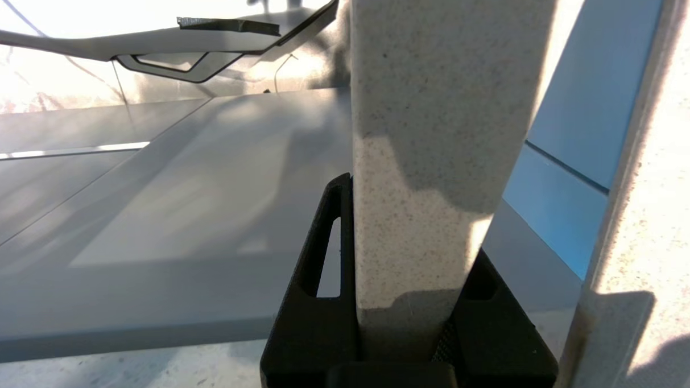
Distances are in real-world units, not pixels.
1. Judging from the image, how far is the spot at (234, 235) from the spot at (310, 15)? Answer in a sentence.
The distance from the spot at (234, 235) to the spot at (310, 15) is 0.496 metres.
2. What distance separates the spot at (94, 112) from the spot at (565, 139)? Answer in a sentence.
The vector from the spot at (94, 112) to the spot at (565, 139) has a length of 0.841 metres.
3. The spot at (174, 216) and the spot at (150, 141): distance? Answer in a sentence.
The distance separating the spot at (174, 216) and the spot at (150, 141) is roughly 0.262 metres.
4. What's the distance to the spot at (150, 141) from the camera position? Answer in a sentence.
In this image, the depth of the spot at (150, 141) is roughly 0.507 metres.
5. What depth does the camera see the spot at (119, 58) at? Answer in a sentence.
The estimated depth of the spot at (119, 58) from the camera is 0.657 metres.
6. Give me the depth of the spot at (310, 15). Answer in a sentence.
The distance from the camera to the spot at (310, 15) comes out to 0.630 metres.
